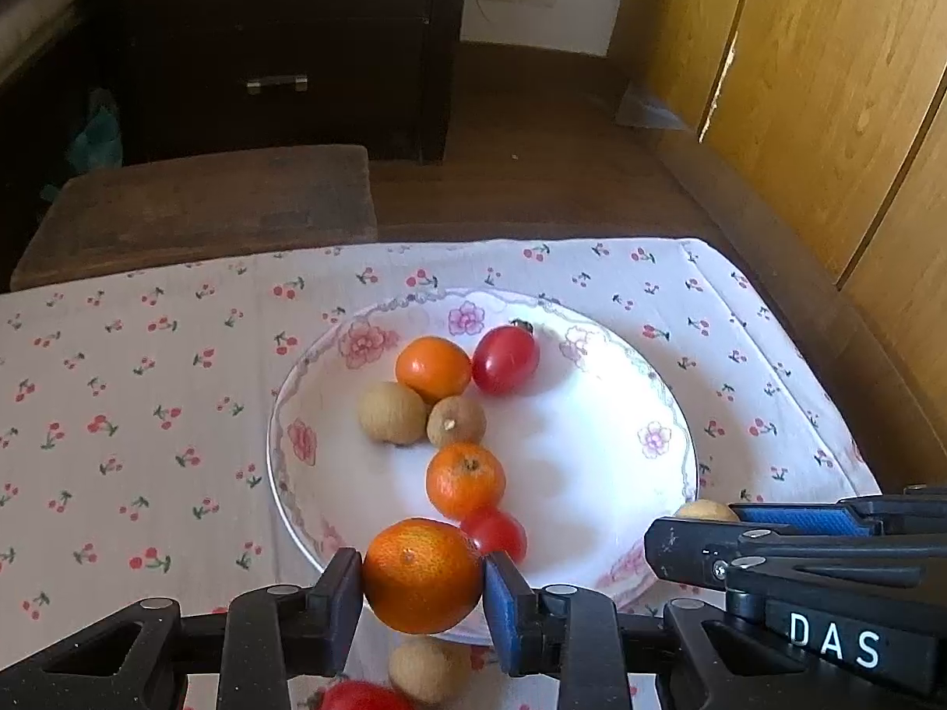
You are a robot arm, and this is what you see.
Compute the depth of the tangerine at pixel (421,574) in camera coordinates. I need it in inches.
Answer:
5.6
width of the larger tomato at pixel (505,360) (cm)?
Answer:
3.3
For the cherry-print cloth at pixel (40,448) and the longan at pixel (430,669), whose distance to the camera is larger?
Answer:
cherry-print cloth
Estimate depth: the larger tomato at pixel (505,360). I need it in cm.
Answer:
27.6
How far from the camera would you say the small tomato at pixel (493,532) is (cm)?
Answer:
21.8
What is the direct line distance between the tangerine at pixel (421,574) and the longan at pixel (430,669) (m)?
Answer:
0.069
